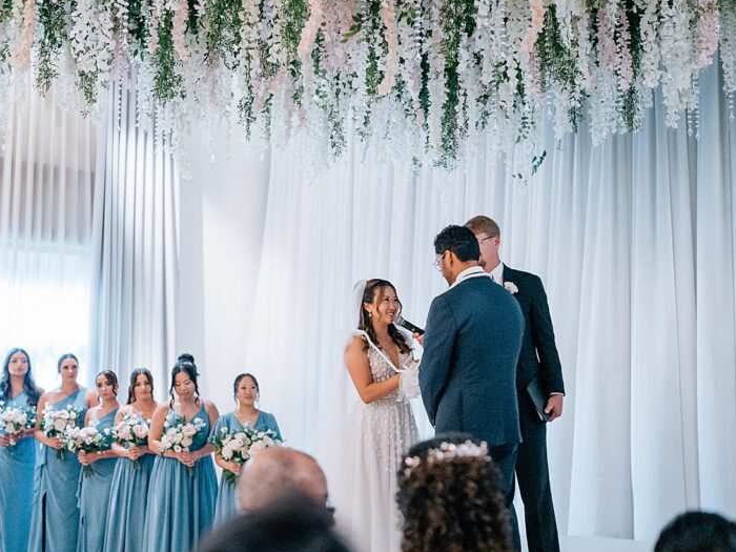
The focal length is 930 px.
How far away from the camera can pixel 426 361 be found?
11.9 feet

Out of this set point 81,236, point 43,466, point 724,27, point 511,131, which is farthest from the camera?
point 81,236

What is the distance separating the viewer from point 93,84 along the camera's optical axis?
400 cm

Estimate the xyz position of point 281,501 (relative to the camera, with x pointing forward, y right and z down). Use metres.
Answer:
(1.45, -0.13, 0.35)

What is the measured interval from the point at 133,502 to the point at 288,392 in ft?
8.67

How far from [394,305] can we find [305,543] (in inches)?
120

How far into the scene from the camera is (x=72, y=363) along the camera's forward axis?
6622 mm

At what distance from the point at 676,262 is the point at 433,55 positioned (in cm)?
233

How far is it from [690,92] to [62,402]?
456cm

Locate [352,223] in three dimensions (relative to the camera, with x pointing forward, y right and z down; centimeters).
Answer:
(769, -13, -44)

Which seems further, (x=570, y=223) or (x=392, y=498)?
(x=570, y=223)

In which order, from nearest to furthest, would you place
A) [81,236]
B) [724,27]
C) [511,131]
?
[724,27]
[511,131]
[81,236]

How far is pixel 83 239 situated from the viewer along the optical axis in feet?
24.2

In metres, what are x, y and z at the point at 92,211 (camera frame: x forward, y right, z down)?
(7.43, -2.21, -0.51)

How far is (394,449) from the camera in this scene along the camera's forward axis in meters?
4.36

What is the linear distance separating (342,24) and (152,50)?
2.63 feet

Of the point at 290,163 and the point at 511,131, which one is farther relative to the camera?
the point at 290,163

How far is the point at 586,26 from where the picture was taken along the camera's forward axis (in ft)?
12.2

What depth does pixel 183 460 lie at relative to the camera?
17.8 feet

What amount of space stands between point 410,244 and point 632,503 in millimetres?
2542

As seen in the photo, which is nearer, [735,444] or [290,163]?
[735,444]

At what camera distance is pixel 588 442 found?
5.72 m

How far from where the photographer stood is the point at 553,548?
3832 millimetres
